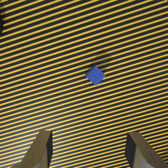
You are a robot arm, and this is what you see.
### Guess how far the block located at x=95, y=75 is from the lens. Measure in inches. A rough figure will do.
11 in

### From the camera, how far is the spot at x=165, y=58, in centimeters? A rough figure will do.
30 cm

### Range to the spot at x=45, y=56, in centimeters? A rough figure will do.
29 cm

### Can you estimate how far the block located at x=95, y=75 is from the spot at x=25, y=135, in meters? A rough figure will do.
0.24 m

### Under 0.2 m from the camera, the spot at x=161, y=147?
No

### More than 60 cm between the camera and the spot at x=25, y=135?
No

